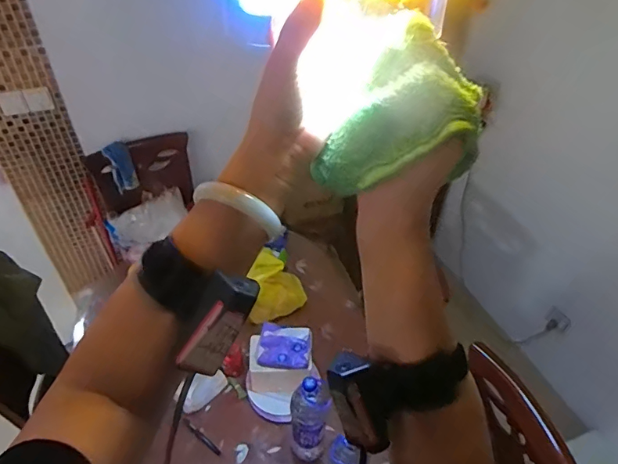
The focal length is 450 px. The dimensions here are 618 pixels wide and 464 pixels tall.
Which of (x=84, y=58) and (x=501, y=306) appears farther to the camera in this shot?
(x=501, y=306)

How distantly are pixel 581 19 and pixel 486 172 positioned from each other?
75.0 cm

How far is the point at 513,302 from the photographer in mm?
2090

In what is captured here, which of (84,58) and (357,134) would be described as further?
(84,58)

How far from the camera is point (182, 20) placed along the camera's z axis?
166.6cm

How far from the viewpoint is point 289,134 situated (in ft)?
1.002

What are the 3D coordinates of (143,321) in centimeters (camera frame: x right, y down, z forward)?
(-11.5, 6.2, 30.7)

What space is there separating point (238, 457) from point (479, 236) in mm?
1653

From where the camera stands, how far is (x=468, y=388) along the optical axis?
32.7cm

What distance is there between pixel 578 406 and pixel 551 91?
4.294ft

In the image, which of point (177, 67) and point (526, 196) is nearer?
point (177, 67)

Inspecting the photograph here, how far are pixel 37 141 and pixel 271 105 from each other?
1700mm

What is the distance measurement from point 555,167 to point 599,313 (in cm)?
63.2

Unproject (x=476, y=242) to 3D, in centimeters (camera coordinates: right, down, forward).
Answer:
(84.6, 5.6, 229.1)

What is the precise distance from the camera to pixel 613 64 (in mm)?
1707

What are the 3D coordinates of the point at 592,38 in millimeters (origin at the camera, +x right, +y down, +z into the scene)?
(1071, -730, 1730)

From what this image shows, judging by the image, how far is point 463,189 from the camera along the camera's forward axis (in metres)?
2.297

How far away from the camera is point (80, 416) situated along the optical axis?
28.4 centimetres

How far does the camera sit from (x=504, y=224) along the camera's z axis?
85.77 inches

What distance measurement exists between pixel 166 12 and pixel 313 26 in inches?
63.33

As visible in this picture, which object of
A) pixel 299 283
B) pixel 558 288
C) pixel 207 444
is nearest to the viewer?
pixel 207 444

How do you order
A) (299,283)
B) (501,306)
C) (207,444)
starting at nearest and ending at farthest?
(207,444) < (299,283) < (501,306)

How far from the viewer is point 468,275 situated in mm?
2296
